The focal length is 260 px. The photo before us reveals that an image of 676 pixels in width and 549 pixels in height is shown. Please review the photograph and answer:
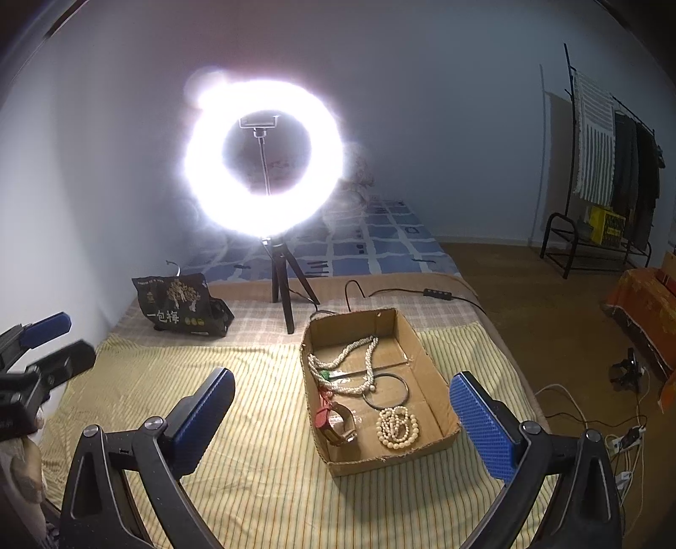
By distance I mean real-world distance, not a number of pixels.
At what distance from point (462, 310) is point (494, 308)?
740 mm

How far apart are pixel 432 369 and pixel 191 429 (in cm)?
33.0

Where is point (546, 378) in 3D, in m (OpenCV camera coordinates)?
(0.763, 0.313, 0.697)

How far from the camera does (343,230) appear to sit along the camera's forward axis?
3.545 feet

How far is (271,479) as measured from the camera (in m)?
0.260

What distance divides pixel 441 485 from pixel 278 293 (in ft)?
1.779

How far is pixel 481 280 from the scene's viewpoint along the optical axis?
1.316 meters

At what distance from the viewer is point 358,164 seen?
109.8 centimetres

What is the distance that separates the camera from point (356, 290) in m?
0.635

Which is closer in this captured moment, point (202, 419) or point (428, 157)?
point (202, 419)

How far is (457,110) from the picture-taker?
4.151ft

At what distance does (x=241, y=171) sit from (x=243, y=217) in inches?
3.48

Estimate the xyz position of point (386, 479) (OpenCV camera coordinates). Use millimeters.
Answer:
(57, 228, 256)

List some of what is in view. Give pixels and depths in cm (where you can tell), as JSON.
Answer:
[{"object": "black bangle", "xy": [387, 391]}, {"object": "red-strapped watch", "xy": [336, 422]}, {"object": "long white bead necklace", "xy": [359, 359]}, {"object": "cream bead bracelet", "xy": [397, 427]}, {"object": "shallow cardboard box", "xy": [435, 372], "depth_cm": 32.9}, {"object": "black tripod", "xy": [284, 290], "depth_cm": 51.2}]

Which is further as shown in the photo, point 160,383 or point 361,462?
point 160,383

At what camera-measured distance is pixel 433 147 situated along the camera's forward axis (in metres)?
1.434

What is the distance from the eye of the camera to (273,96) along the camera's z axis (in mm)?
316

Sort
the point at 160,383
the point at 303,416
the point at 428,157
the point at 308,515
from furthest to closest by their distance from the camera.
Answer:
the point at 428,157 > the point at 160,383 > the point at 303,416 > the point at 308,515
